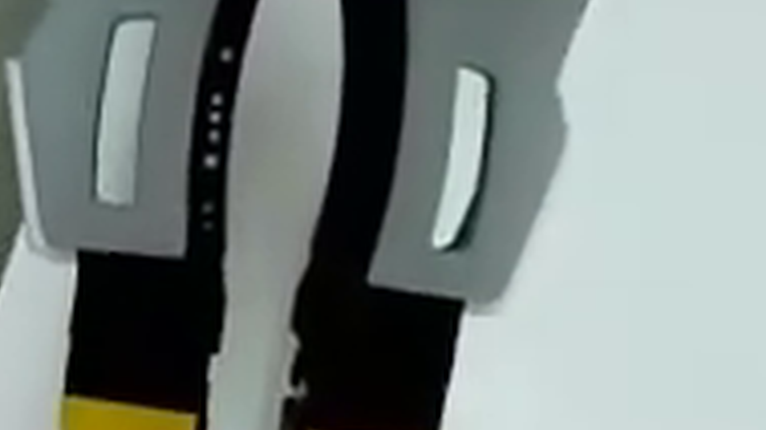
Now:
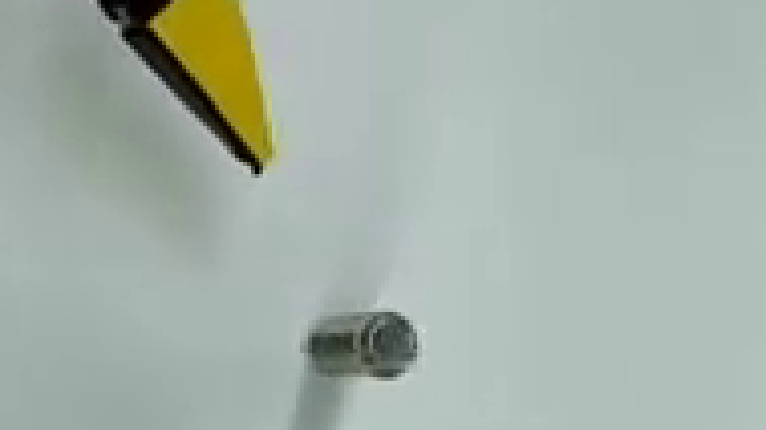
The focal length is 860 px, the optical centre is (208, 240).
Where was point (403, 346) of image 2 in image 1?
out of view
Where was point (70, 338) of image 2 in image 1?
out of view
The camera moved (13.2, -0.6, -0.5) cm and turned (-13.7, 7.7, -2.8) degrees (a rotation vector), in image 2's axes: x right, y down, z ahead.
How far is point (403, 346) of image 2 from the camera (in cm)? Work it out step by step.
In image 1: out of view, so can't triangulate
Depth by eye ≈ 18.2 cm
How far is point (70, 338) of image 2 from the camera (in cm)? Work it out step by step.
In image 1: out of view, so can't triangulate
Depth by eye ≈ 23.4 cm
